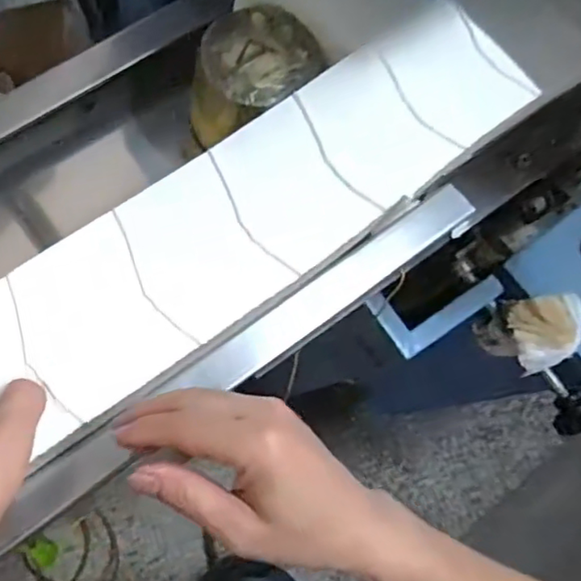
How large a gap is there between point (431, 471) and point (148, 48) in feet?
4.176

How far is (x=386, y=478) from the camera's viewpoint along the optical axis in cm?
150.8

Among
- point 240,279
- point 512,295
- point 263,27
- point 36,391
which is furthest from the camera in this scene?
point 512,295

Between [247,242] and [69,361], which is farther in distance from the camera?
[247,242]

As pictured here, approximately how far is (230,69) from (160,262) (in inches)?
6.92

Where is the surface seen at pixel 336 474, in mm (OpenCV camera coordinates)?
(21, 95, 324)

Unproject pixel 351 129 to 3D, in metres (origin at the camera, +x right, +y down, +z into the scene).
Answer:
(0.041, -0.118, 0.458)

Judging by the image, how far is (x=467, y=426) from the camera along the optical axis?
5.160 ft

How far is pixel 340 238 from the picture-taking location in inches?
16.82

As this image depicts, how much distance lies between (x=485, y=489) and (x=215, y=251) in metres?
1.360

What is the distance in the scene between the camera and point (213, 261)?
1.337 feet

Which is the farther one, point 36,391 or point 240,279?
point 240,279

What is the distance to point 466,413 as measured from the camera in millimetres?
1578

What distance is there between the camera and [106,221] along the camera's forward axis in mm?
396

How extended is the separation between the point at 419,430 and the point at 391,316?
882 mm

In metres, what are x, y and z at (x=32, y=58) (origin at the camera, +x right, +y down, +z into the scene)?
(-0.344, -0.311, 0.754)

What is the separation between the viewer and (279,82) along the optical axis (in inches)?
18.73

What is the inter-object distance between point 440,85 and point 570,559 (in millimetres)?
1556

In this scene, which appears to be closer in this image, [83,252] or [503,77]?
[83,252]

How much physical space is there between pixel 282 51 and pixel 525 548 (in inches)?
62.39

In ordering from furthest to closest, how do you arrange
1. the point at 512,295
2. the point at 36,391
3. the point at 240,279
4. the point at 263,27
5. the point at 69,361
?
the point at 512,295 → the point at 263,27 → the point at 240,279 → the point at 69,361 → the point at 36,391

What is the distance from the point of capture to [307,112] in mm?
452

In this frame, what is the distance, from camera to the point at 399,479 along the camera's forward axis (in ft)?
4.942
